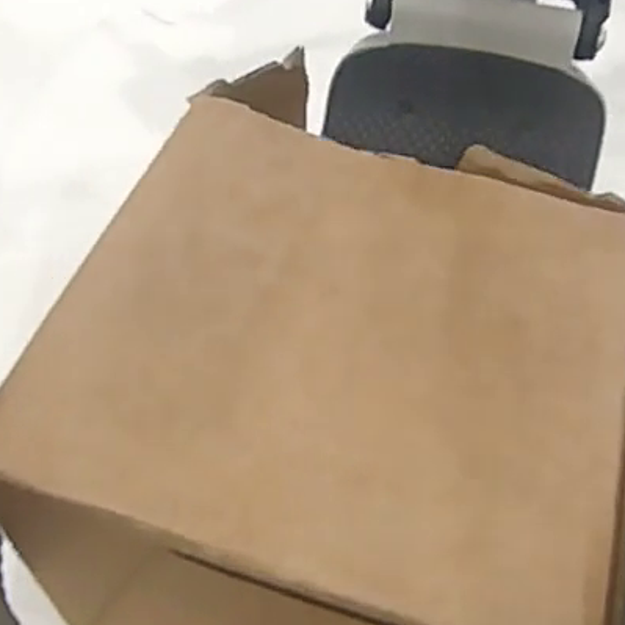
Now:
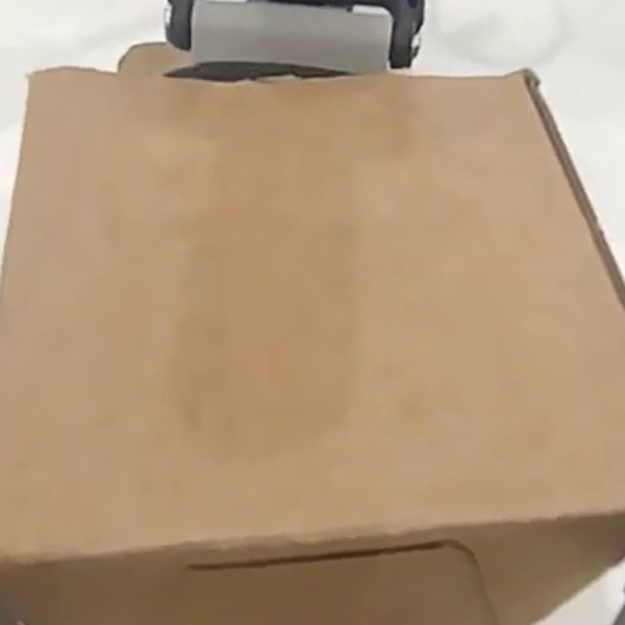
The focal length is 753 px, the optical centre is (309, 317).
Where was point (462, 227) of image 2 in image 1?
[468, 516]
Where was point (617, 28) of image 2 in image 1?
out of view
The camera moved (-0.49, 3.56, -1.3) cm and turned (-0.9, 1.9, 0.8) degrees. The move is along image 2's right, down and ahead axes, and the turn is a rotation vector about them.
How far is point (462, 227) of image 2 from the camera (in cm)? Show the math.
Match in image 1: (468, 516)
Lens distortion: small
Without the rotation = (468, 516) rotated by (0.9, -1.9, -0.8) degrees = (444, 500)
Disparity in y = 500 - 227 = 273 px
Pixels from centre = 500 - 317 = 183 px
Depth = (focal length × move down - pixels from centre × move ahead) / disparity = (753 × 3.56 - 183 × (-1.3)) / 273 = (2680.68 - (-237.9)) / 273 = 2918.58 / 273 = 10.7 cm
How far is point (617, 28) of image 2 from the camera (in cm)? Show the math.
Match in image 1: out of view, so can't triangulate
Depth ≈ 28.6 cm
